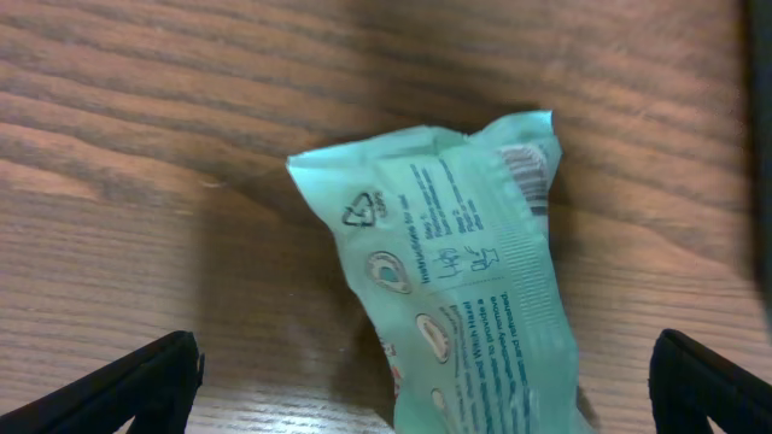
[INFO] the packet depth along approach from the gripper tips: 0.02 m
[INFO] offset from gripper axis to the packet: 0.01 m right, 0.03 m up
